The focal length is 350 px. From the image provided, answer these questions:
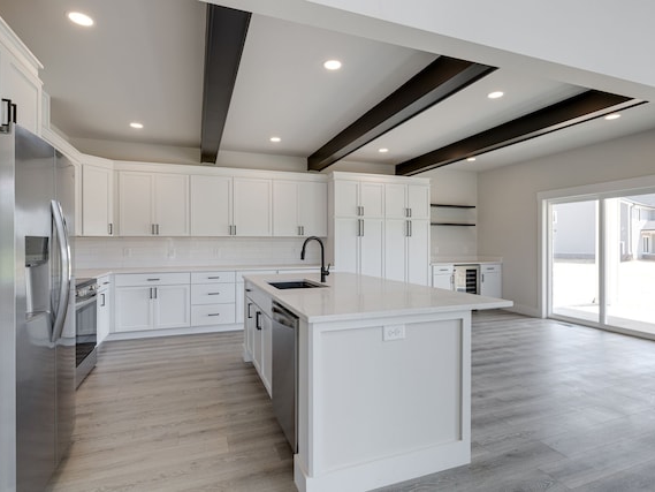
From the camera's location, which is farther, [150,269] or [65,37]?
[150,269]

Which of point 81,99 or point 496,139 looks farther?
point 496,139

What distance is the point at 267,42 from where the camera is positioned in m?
2.56

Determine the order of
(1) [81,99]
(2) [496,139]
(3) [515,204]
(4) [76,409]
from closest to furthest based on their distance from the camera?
(4) [76,409] → (1) [81,99] → (2) [496,139] → (3) [515,204]

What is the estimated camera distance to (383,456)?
184 centimetres

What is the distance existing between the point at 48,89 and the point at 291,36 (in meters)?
2.51

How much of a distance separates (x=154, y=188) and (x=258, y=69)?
2.71m

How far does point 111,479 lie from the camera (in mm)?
1864

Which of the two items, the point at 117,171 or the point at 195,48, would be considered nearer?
the point at 195,48

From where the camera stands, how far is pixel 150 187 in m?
4.84

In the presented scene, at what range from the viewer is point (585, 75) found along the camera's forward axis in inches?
80.2

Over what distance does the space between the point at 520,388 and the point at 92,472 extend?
313 centimetres

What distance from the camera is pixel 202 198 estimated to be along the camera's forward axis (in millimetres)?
5065

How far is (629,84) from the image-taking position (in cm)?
215

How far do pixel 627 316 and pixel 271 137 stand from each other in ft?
18.5

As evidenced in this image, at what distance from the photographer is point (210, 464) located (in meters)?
1.99

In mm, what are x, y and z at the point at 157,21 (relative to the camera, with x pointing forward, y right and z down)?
(2302, -1120, -1475)

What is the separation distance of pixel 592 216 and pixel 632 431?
3.93 m

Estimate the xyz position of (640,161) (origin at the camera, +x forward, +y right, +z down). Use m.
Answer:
(4.56, 4.08, -1.10)

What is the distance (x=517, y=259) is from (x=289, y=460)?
5.68 m

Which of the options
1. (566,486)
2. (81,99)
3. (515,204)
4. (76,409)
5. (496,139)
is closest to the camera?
(566,486)

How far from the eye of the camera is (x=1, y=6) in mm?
2170

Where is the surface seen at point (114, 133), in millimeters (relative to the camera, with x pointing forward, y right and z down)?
(4613, -2804, -1486)
